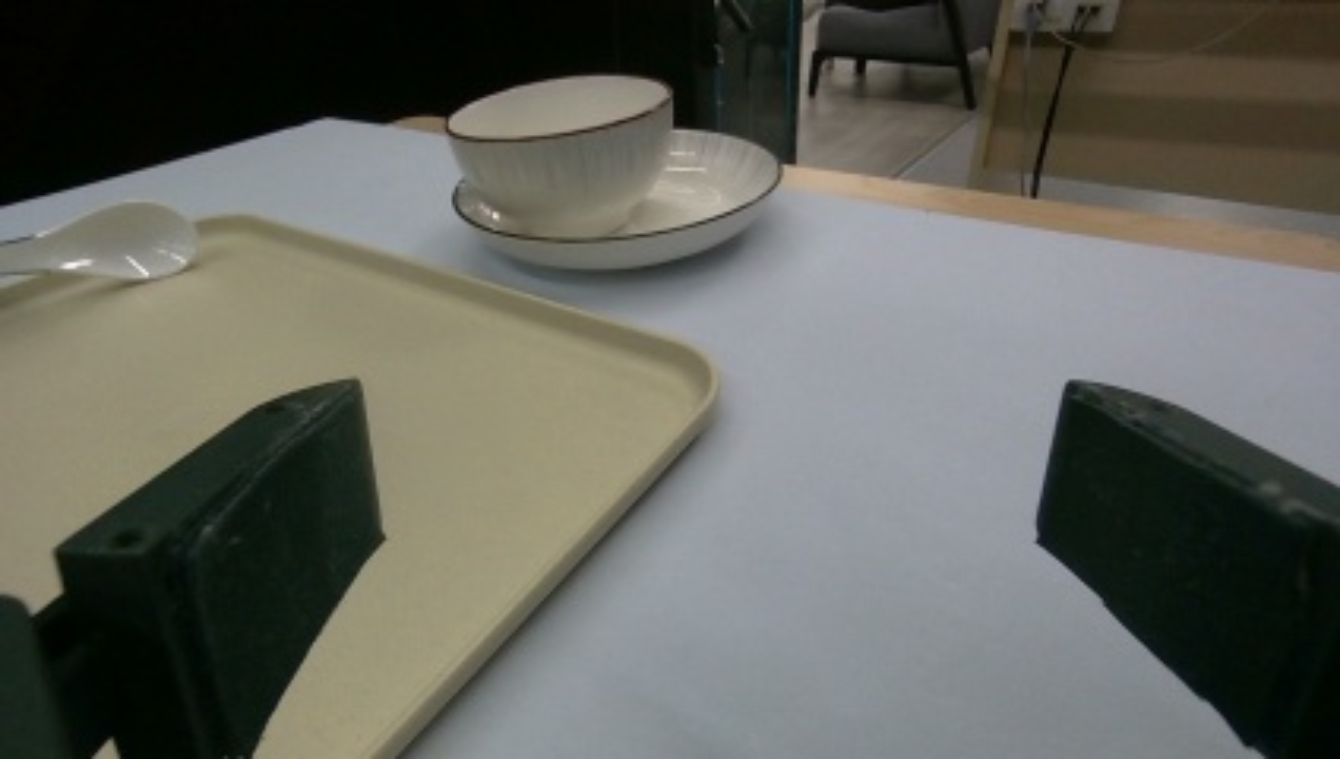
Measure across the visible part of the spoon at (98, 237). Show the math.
Real size ≈ 3.4 cm
Endpoints: (98, 213), (100, 277)
Size in the image = √((100 - 98)² + (277 - 213)²) = 64 px
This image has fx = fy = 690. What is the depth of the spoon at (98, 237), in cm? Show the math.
Distance = focal length · real size / size in the image = 690 · 3.4 / 64 = 36.7 cm
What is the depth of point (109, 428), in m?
0.271
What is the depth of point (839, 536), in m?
0.198
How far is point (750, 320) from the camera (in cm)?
30.6
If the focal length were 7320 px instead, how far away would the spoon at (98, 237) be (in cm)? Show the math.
Distance = focal length · real size / size in the image = 7320 · 3.4 / 64 = 388.9 cm
